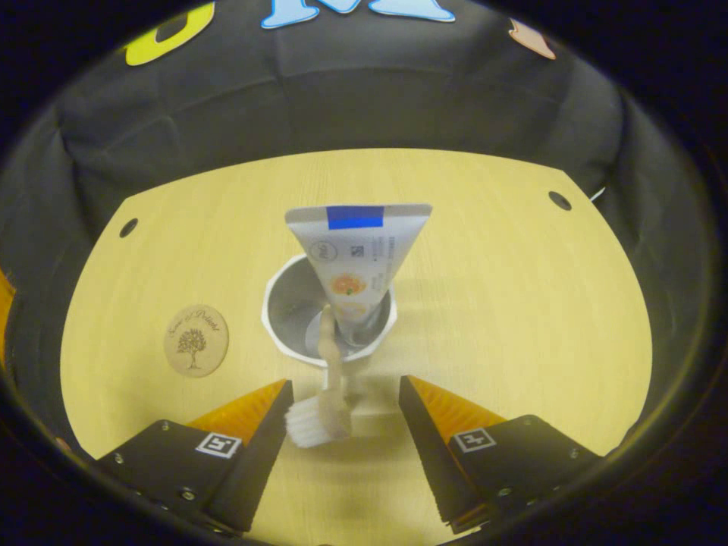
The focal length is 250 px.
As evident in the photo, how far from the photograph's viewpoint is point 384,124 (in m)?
0.430

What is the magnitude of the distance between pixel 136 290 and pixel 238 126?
45.1cm

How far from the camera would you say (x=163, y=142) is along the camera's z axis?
0.382 meters

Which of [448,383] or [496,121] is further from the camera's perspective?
[496,121]

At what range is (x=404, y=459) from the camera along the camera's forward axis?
0.155m

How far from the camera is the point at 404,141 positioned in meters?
0.465

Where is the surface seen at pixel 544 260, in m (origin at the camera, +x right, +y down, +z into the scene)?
(0.249, -0.021, 0.267)

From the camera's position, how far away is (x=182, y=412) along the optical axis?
164 millimetres

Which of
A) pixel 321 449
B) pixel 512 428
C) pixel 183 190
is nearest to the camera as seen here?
pixel 512 428

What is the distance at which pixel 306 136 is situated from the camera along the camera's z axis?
0.456 metres

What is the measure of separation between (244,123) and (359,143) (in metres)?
0.273

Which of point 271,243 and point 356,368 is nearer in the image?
point 356,368

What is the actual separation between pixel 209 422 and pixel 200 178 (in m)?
0.511

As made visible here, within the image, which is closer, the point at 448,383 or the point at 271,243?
the point at 448,383

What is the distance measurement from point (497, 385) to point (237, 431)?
0.225 metres

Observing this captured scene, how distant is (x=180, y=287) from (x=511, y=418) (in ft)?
1.379

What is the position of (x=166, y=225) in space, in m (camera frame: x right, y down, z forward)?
(-0.340, -0.098, 0.315)

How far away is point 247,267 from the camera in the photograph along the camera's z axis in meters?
0.265

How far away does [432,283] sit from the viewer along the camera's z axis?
9.92 inches

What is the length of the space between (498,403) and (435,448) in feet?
0.516

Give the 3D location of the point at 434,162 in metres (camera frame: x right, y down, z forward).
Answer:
(0.128, -0.222, 0.383)

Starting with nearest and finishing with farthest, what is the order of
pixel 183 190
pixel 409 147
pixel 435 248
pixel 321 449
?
1. pixel 321 449
2. pixel 435 248
3. pixel 183 190
4. pixel 409 147

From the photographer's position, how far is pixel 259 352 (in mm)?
212
